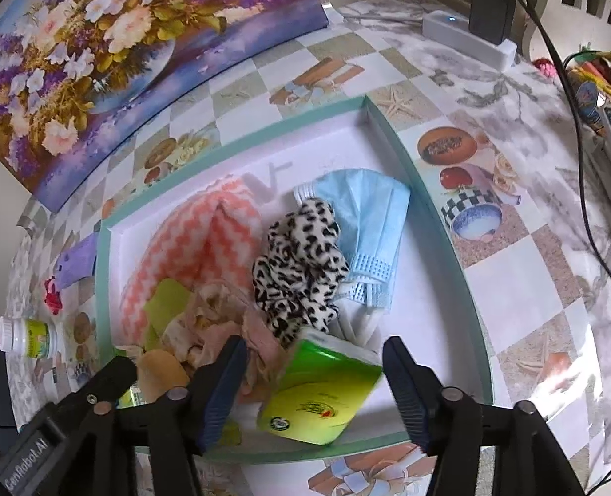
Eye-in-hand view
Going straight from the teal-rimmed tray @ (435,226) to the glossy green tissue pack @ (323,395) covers 115 millimetres.
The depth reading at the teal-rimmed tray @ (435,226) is 151 millimetres.
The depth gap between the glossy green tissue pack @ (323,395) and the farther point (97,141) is 218 millimetres.
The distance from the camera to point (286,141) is 220 millimetres.
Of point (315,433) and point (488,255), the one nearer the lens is point (315,433).
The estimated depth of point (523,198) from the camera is 159 millimetres.
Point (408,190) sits 167 millimetres from the camera.
